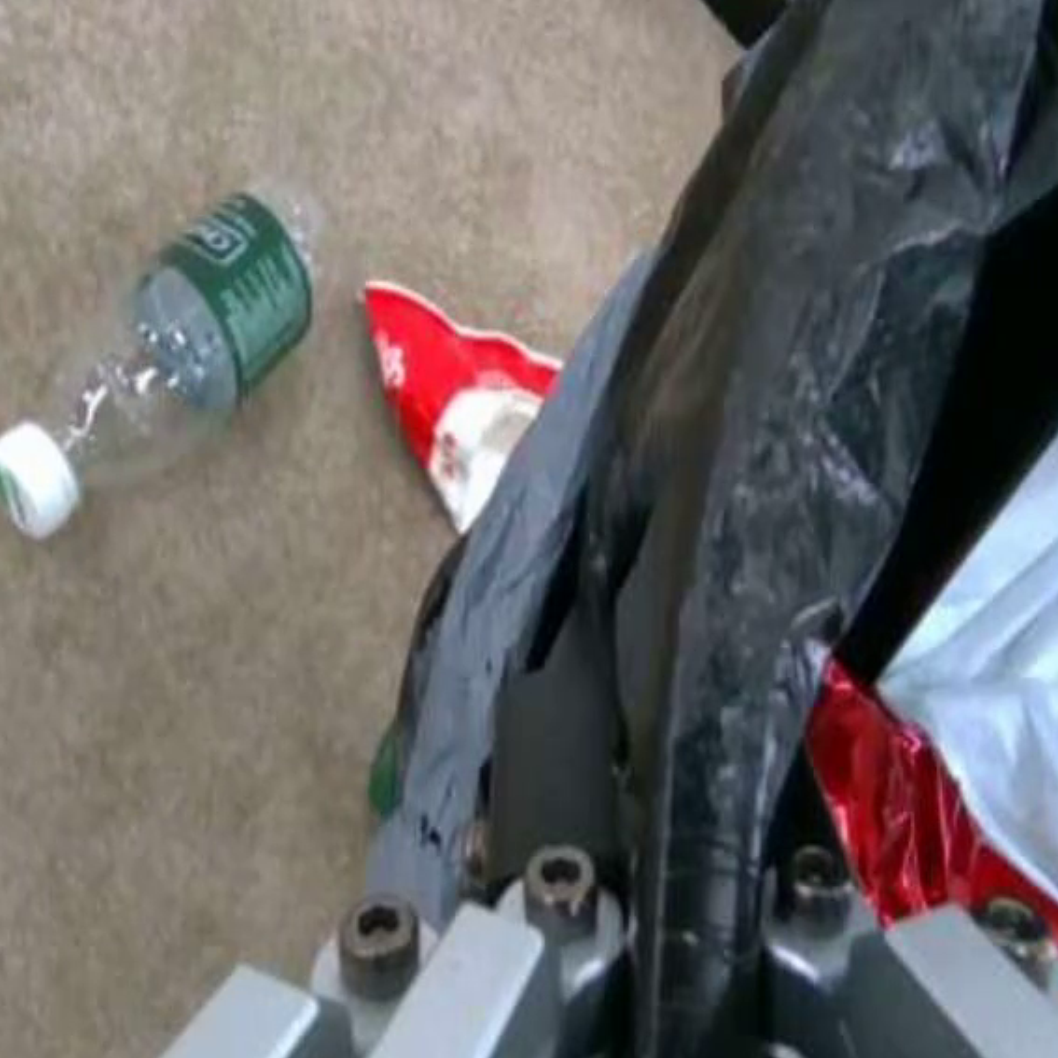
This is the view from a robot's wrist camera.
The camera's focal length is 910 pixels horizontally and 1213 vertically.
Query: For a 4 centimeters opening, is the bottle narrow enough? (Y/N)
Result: N
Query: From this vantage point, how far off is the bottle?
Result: 39.3 centimeters
